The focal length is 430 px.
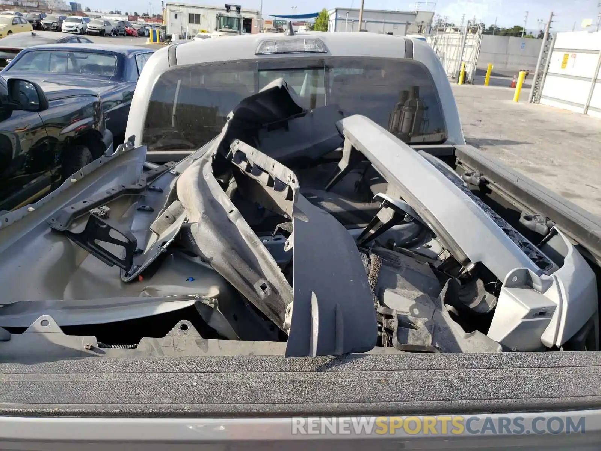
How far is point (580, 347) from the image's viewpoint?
5.17ft

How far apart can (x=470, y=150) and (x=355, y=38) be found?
1.21m

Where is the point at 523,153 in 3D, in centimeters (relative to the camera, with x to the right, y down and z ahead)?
(517, -167, 988)

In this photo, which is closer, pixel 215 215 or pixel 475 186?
pixel 215 215

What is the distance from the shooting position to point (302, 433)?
1062 mm

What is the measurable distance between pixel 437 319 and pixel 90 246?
1562 millimetres

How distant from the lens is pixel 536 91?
17.6m

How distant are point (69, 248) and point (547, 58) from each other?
765 inches

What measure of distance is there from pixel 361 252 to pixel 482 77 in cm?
2834

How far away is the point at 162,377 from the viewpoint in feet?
3.84

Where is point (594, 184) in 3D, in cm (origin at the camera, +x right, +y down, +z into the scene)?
(550, -77, 795)

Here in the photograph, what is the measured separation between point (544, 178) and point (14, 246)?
28.5 feet

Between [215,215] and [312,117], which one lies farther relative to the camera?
[312,117]

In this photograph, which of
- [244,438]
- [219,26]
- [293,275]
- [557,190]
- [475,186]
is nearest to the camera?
[244,438]

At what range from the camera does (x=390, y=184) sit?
83.8 inches

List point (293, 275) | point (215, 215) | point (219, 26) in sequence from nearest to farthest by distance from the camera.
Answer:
point (293, 275) < point (215, 215) < point (219, 26)

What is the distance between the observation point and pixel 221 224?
1804 mm

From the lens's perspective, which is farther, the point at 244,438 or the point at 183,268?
the point at 183,268

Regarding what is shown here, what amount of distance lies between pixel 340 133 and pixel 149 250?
55.9 inches

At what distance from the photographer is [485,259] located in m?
1.58

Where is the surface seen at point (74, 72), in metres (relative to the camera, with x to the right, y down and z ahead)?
(-3.96, -2.68, 7.47)

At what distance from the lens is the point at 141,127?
3.14 metres

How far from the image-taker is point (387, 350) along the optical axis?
1.45 m
